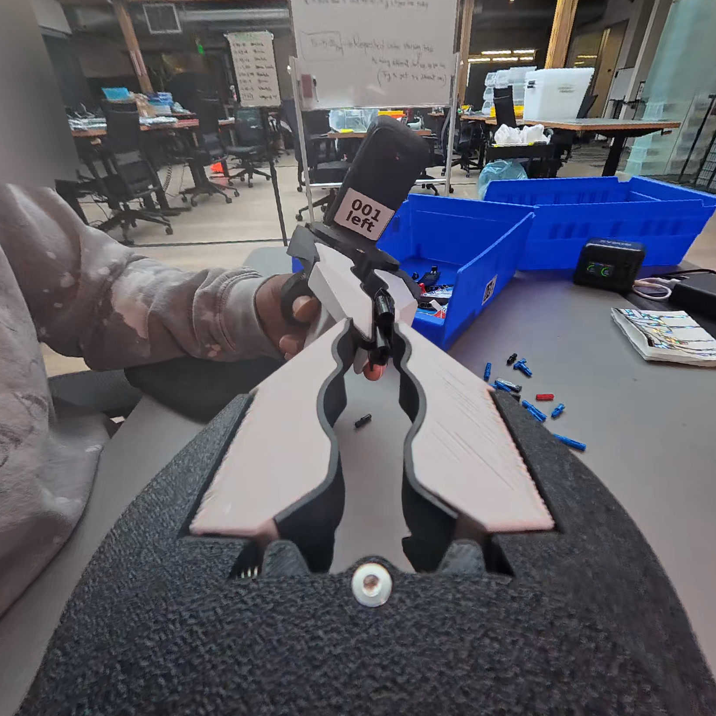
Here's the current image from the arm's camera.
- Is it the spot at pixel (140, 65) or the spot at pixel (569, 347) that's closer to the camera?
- the spot at pixel (569, 347)
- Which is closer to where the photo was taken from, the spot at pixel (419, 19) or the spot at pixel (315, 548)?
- the spot at pixel (315, 548)
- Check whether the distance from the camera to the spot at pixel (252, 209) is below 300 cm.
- no
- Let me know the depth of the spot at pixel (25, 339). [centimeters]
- about 27 cm
